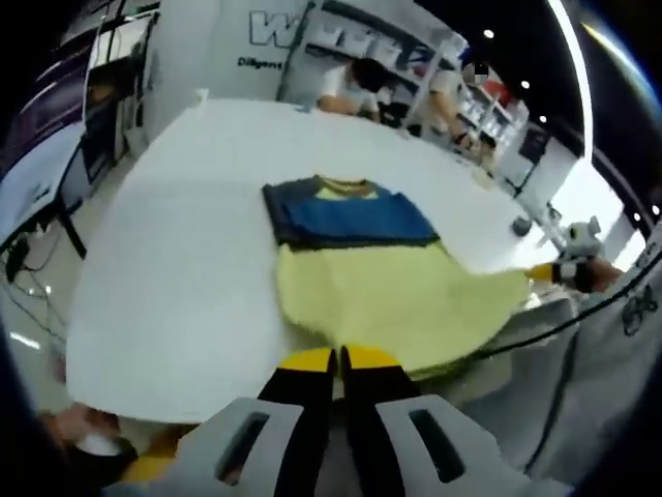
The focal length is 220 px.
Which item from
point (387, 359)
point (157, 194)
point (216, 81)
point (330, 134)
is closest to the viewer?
point (387, 359)

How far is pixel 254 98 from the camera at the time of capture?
82.62 inches

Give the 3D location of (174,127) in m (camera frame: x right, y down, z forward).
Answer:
(-0.516, -0.386, 0.478)

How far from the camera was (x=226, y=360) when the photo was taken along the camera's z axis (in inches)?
7.12

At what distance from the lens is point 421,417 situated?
52 millimetres

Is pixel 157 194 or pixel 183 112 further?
pixel 183 112

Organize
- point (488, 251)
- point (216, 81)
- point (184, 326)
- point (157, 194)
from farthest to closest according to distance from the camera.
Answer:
1. point (216, 81)
2. point (488, 251)
3. point (157, 194)
4. point (184, 326)

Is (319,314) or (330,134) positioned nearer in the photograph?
(319,314)

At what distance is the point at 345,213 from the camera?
1.300 feet

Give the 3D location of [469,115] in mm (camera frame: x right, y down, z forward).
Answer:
(2132, -2140, 2567)

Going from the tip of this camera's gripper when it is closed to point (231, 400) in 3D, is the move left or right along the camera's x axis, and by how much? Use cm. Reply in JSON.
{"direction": "left", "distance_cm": 9.7}

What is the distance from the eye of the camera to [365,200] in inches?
17.72

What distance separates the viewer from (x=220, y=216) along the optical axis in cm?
30.5

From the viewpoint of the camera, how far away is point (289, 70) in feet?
6.04

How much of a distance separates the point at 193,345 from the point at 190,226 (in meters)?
0.18

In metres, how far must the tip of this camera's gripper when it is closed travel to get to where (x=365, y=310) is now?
0.14

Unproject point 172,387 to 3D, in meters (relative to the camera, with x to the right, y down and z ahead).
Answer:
(-0.160, 0.135, 0.137)

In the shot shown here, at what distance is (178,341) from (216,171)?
338mm

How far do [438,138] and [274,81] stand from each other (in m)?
2.01

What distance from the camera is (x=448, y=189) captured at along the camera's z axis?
754 mm

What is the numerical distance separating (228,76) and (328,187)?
2.58 m

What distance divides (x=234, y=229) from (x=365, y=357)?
0.27 meters

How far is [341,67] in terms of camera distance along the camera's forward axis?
1055mm

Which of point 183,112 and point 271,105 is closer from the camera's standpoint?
point 183,112

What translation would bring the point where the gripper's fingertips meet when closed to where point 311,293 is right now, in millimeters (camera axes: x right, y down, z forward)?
(-26, 2, 133)

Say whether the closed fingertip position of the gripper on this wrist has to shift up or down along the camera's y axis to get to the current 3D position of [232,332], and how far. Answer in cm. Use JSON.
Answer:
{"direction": "down", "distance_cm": 3.8}

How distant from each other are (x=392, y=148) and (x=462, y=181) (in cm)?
42.9
